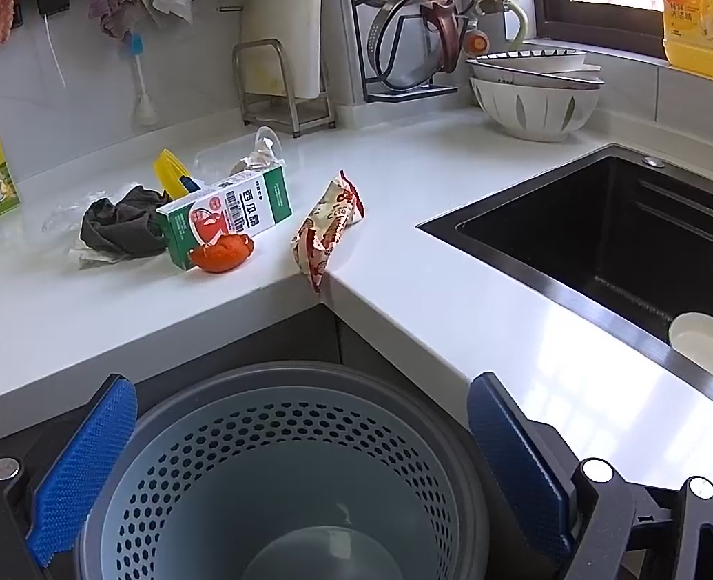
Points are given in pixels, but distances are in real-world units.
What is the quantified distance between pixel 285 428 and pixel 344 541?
0.19m

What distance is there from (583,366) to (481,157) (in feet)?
1.19

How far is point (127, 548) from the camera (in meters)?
0.24

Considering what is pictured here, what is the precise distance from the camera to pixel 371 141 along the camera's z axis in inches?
23.21

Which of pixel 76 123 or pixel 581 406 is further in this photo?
pixel 76 123

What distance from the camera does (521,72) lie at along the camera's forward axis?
0.46 metres

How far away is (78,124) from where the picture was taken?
0.61m

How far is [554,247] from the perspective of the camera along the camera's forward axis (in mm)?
479

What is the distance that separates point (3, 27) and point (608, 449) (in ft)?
2.84

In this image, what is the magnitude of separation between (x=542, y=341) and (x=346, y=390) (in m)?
0.15

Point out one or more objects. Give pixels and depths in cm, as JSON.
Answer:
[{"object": "perforated bin", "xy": [280, 464], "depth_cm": 37.4}]

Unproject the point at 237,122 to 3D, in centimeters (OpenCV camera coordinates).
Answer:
(-23.8, -34.3, 79.6)

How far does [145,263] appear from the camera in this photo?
345 millimetres

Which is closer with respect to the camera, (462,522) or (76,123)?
(462,522)

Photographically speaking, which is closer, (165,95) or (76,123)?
(76,123)

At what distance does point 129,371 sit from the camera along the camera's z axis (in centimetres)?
26.6

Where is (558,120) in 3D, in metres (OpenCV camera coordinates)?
(0.283, -0.224, 0.500)

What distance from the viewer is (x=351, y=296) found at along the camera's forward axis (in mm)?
294
